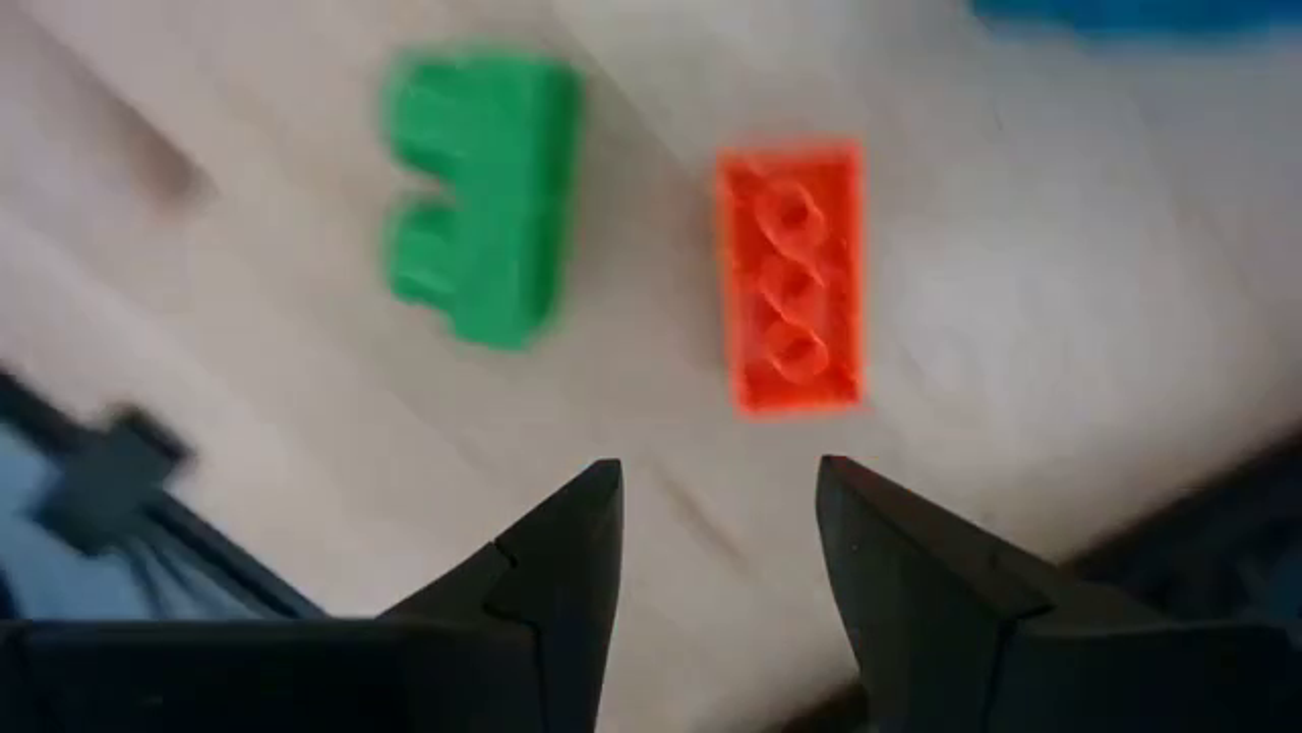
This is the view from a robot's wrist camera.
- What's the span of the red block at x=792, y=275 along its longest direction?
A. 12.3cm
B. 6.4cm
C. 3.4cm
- B
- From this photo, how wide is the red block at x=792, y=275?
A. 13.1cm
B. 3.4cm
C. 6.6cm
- B
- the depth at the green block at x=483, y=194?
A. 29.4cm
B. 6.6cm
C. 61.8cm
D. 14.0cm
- D
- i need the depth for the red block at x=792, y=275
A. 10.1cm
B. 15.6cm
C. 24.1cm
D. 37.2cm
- B
